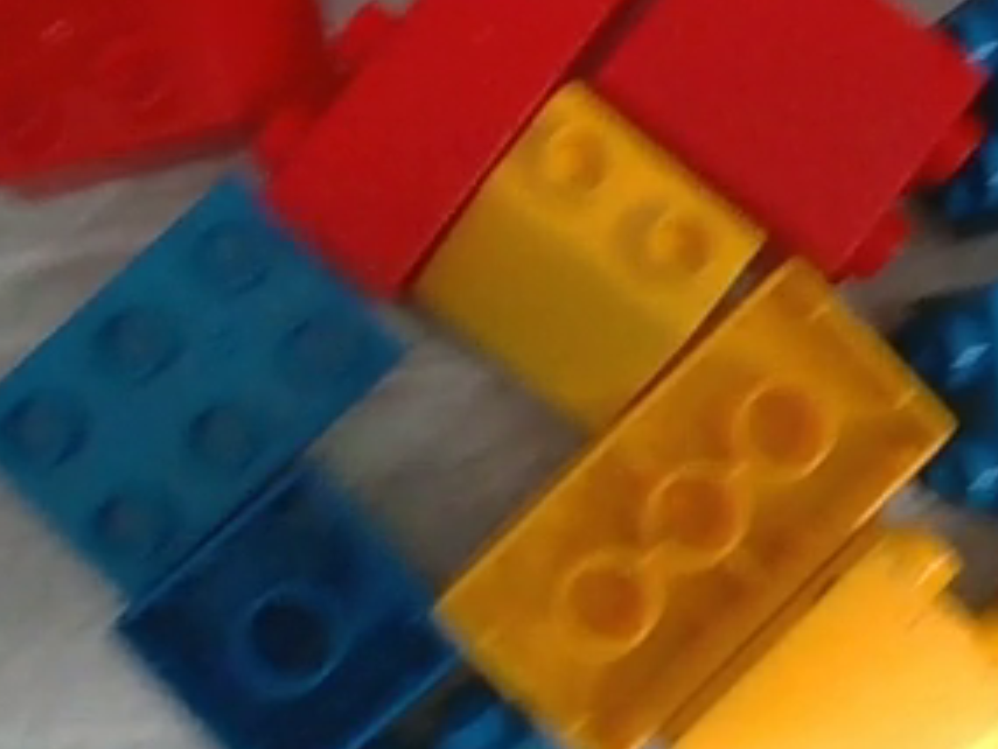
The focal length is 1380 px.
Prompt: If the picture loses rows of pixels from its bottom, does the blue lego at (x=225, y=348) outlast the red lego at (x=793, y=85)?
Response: No

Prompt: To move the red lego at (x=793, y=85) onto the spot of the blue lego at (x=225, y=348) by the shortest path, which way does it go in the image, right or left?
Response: Left

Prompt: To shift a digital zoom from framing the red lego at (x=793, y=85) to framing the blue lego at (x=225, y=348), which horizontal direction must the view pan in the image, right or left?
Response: Left

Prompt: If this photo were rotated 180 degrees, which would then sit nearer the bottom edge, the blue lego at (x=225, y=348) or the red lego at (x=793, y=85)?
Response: The red lego

